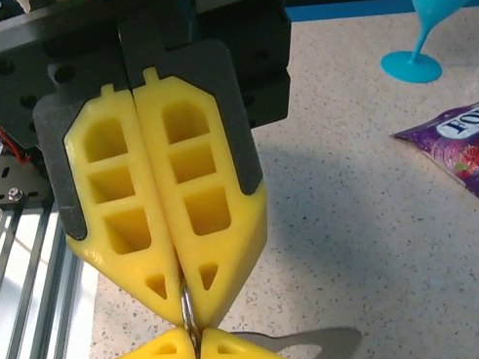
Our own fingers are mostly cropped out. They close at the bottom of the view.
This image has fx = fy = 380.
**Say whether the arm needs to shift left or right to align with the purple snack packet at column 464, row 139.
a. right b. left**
a.

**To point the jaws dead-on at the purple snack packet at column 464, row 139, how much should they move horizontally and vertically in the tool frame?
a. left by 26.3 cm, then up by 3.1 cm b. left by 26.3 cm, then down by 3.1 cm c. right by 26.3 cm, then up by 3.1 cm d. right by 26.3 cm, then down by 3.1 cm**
d.

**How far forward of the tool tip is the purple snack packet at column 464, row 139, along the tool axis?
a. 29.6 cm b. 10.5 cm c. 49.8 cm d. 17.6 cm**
a.

